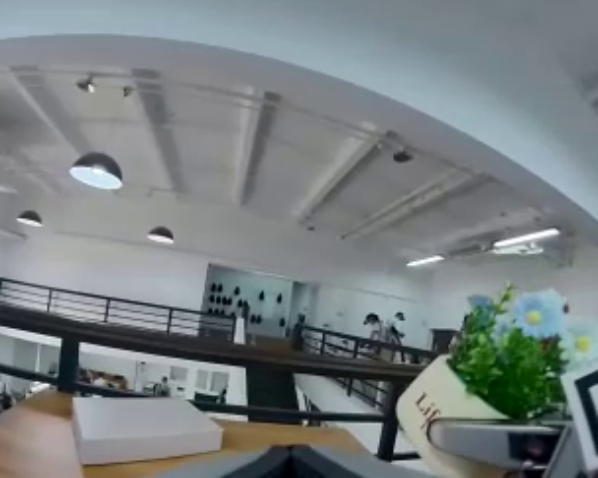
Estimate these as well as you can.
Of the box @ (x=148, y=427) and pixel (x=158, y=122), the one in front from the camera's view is the box @ (x=148, y=427).
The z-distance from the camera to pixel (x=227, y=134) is 16.0 feet.
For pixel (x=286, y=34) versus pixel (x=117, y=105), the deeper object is pixel (x=117, y=105).
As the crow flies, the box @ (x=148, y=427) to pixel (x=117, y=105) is 15.9 feet.
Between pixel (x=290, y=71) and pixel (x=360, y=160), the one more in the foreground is pixel (x=290, y=71).
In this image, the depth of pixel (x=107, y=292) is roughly 20.9 feet.
